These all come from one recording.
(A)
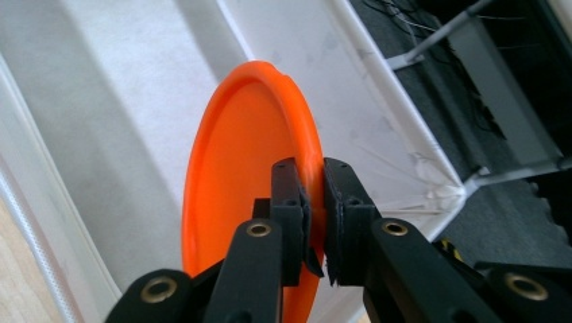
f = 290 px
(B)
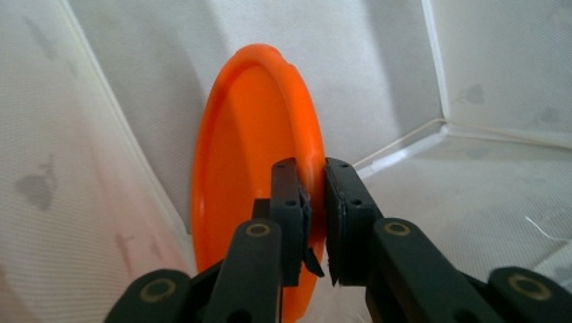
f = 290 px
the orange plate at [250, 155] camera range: 19.4 centimetres
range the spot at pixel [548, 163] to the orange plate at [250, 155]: 19.6 centimetres
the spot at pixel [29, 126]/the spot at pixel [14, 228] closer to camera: the spot at pixel [14, 228]
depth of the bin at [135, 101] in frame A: 34.1 centimetres
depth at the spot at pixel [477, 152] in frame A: 154.6 centimetres
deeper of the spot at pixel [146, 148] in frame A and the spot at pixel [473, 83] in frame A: the spot at pixel [473, 83] in frame A
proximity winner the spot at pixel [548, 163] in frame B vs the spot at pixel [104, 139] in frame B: the spot at pixel [104, 139] in frame B
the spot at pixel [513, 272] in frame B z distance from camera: 5.6 centimetres
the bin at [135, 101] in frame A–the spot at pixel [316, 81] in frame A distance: 21.2 centimetres
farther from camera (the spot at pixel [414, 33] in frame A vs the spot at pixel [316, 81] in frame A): the spot at pixel [414, 33] in frame A
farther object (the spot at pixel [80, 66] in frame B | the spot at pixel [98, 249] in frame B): the spot at pixel [80, 66] in frame B
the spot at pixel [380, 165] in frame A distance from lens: 31.5 centimetres
